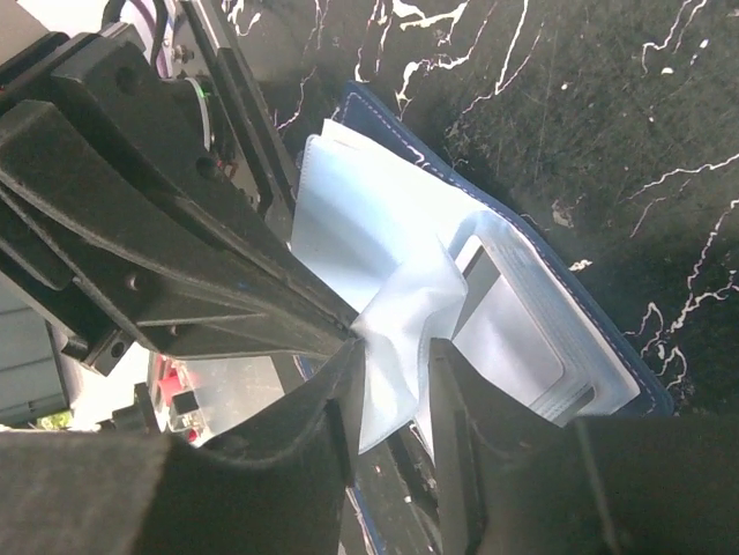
- Which is closer to where the photo was taken from, point (5, 280) or point (651, 375)?
- Point (651, 375)
- Which is closer to where the photo was taken from, point (233, 109) or point (612, 316)?
- Point (612, 316)
- Which is closer to where the photo was taken from, point (412, 179) or point (610, 43)?
- Point (610, 43)
- How far is point (412, 179) located from point (5, 280)?
- 13.0 cm
